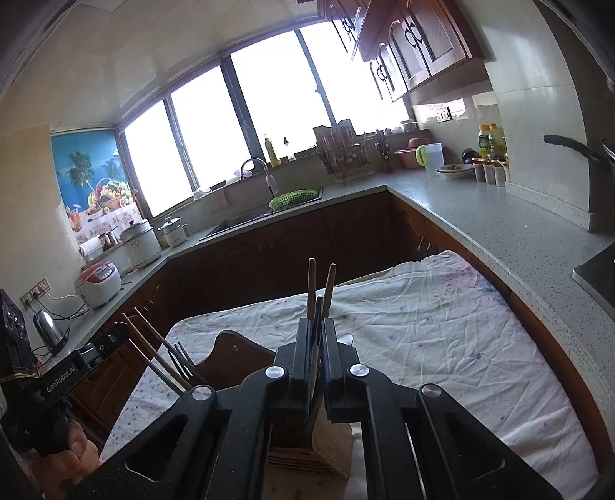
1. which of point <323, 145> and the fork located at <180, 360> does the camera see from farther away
point <323, 145>
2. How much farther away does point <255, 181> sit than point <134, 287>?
0.60 m
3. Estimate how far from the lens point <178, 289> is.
1.40 m
